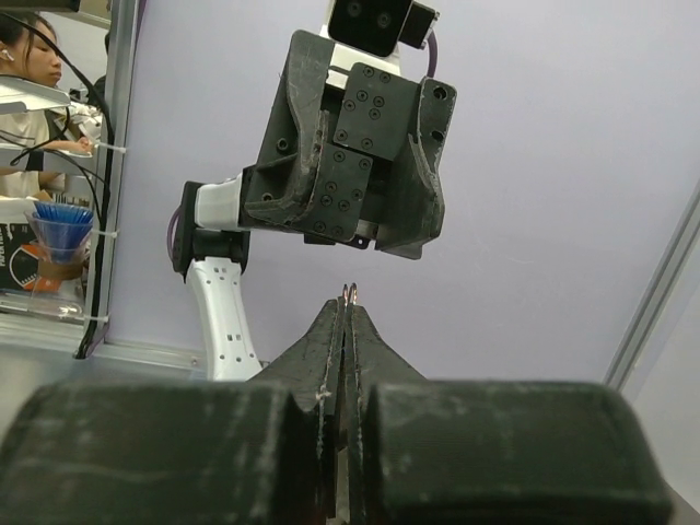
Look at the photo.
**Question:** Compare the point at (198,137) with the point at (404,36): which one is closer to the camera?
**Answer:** The point at (404,36).

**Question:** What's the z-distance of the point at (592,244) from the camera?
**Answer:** Approx. 79.7 cm.

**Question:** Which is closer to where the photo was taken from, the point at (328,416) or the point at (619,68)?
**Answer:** The point at (328,416).

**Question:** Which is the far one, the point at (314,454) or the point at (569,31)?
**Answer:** The point at (569,31).

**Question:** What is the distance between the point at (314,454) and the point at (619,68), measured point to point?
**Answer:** Approx. 85.5 cm.

